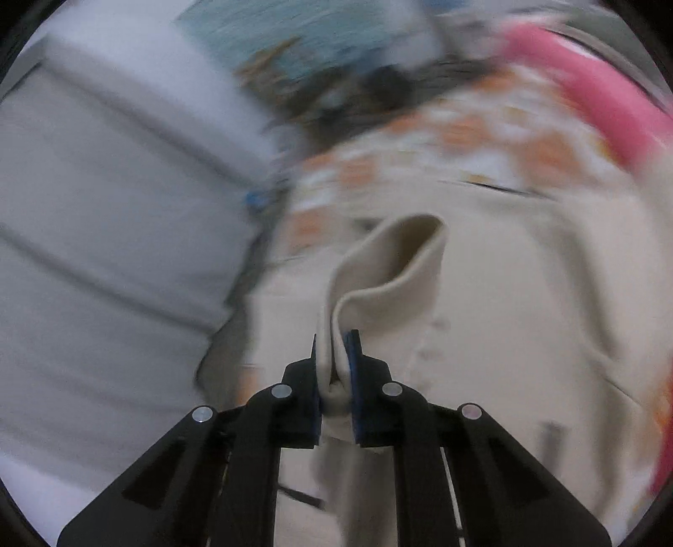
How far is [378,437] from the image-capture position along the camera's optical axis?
0.205 feet

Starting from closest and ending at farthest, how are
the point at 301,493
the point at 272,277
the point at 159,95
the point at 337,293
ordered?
the point at 337,293
the point at 301,493
the point at 272,277
the point at 159,95

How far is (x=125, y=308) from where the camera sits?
1091mm

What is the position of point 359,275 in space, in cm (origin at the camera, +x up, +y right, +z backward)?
(0.1, 1.4, -13.6)

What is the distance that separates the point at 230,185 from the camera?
66.72 inches

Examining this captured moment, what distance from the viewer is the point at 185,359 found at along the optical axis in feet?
4.533

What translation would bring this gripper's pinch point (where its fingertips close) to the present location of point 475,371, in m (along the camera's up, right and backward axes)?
(-0.050, 0.131, -0.077)

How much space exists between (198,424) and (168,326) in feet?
5.153

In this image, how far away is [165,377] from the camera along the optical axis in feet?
4.103

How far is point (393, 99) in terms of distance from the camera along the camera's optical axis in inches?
47.10

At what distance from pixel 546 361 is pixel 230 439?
241 mm

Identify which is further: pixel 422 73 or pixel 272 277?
pixel 422 73

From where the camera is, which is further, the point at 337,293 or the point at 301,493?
the point at 301,493

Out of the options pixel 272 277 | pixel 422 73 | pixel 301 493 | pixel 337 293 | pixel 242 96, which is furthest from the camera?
pixel 242 96

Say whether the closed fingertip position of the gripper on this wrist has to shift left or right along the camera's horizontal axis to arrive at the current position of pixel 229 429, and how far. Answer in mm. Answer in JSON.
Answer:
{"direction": "left", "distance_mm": 33}

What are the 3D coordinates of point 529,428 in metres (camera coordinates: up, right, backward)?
(-0.130, 0.169, -0.148)

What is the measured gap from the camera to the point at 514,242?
8.63 inches

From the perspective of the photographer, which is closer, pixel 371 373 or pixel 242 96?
pixel 371 373

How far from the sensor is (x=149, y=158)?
1158 millimetres

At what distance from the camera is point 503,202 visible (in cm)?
24.3

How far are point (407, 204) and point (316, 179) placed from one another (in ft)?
0.790

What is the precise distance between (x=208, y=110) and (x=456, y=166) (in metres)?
1.659

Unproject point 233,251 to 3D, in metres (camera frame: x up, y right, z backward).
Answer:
(0.172, -0.640, -1.562)

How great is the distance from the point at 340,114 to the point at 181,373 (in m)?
2.063

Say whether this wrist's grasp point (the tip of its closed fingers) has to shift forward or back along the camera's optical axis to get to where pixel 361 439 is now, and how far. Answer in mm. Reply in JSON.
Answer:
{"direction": "back", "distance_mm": 66}

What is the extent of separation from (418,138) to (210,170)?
162.4cm

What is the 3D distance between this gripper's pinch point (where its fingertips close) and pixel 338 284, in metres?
0.034
